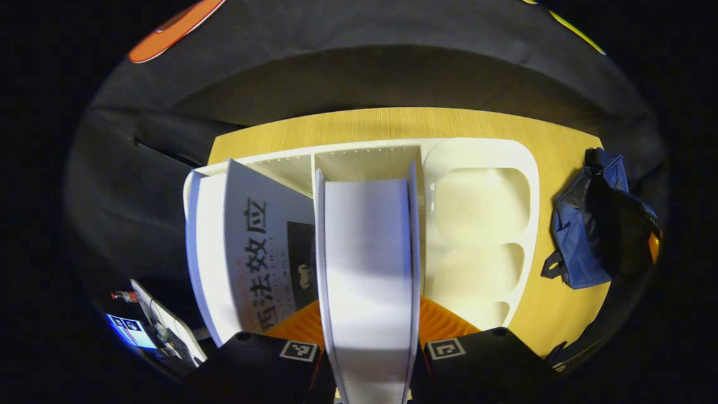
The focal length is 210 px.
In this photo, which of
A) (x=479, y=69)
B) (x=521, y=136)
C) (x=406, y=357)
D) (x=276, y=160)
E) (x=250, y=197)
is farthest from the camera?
(x=521, y=136)

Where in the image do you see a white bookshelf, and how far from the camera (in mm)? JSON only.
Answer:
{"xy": [477, 155], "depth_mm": 116}

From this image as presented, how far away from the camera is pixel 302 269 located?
14.9 centimetres

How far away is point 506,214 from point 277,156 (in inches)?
6.91

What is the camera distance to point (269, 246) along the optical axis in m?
0.115

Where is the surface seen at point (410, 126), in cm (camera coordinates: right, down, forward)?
(8.2, -14.0, 29.9)

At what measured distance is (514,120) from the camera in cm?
27.2

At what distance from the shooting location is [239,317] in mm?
73

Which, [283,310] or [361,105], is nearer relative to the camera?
[283,310]

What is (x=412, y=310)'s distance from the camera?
75 mm

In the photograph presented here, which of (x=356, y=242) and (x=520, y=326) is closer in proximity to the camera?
(x=356, y=242)

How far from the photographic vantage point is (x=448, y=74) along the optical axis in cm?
20.6

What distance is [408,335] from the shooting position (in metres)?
0.071

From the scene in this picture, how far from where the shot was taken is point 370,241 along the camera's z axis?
3.32 inches

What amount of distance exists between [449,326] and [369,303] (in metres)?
0.049

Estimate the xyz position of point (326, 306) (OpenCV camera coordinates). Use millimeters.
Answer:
(-15, 53, 78)

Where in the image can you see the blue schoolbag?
(575, 228)

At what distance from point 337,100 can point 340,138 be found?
77 mm

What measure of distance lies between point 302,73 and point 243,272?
279 millimetres
